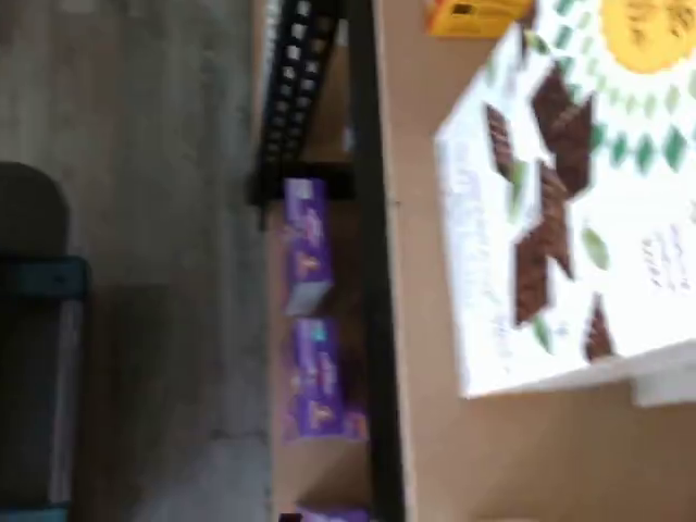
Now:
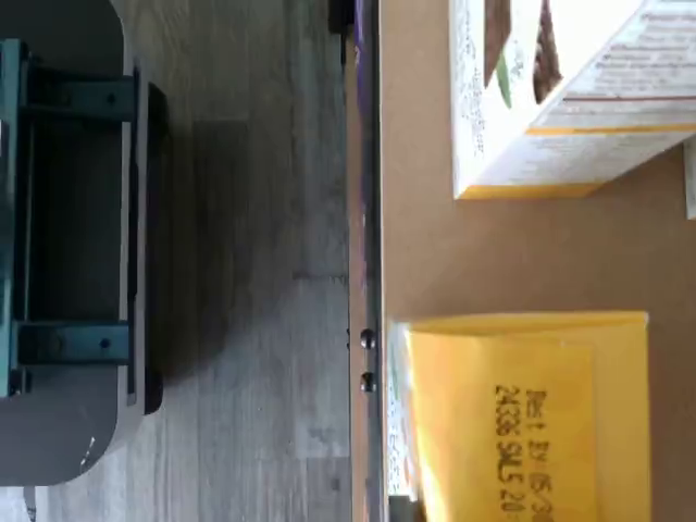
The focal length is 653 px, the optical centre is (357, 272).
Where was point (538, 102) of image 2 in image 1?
[591, 363]
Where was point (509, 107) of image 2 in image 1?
[550, 353]
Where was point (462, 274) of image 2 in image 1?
[475, 463]
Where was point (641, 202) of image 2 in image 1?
[601, 399]
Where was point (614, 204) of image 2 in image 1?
[583, 401]
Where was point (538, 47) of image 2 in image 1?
[591, 329]
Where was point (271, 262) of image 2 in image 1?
[187, 423]
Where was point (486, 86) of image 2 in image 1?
[516, 329]
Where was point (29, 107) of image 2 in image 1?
out of view
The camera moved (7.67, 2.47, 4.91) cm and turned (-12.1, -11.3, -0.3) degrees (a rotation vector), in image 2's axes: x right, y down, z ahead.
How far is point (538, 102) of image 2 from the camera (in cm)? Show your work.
Match in image 1: (591, 363)
Lens distortion: small
Corrected for the turn = (591, 363) rotated by (12.1, 11.3, 0.3) degrees = (747, 228)
Shift in x = 747 - 538 = 209 px
Pixels from centre = 747 - 357 = 390 px
Depth = (focal length · move right - pixels from centre · move ahead) / shift = (653 · 7.67 - 390 · 4.91) / 209 = (5008.51 - 1914.9) / 209 = 3093.61 / 209 = 14.8 cm
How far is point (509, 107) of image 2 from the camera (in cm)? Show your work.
Match in image 1: (550, 353)
Lens distortion: small
Corrected for the turn = (550, 353) rotated by (12.1, 11.3, 0.3) degrees = (700, 216)
Shift in x = 700 - 509 = 191 px
Pixels from centre = 700 - 357 = 343 px
Depth = (focal length · move right - pixels from centre · move ahead) / shift = (653 · 7.67 - 343 · 4.91) / 191 = (5008.51 - 1684.13) / 191 = 3324.38 / 191 = 17.4 cm
